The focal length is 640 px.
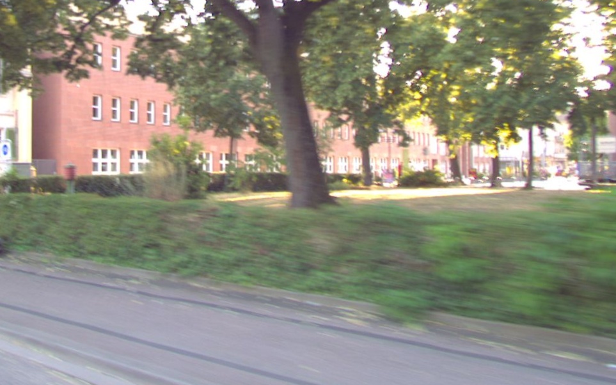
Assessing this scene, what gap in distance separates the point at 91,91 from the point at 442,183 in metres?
20.0

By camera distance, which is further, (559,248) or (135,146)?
(135,146)

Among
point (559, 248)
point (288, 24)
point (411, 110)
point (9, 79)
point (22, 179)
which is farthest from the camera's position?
point (411, 110)

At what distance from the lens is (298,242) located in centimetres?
676

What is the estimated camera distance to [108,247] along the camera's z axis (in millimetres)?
8267

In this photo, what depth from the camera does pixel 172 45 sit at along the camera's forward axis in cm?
1626

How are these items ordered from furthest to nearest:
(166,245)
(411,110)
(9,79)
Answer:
1. (411,110)
2. (9,79)
3. (166,245)

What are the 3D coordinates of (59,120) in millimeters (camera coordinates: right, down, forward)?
(-13496, -3771, 33029)

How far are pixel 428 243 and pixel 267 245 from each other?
5.71 ft

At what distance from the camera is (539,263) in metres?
5.59

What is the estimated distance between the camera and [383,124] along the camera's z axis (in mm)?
34623

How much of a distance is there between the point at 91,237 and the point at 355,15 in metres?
9.44

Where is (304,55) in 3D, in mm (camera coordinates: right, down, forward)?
(-73, -2582, 12452)

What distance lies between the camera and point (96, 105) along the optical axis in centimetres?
3581

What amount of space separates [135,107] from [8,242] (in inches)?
1170

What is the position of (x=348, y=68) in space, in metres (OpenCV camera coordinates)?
(2.06, -6.33, 33.99)

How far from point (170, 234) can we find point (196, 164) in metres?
11.0

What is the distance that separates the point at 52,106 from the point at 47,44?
1926 cm

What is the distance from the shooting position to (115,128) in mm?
36468

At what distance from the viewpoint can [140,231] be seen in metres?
7.95

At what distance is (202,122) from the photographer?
24864 millimetres

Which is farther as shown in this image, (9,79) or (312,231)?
(9,79)
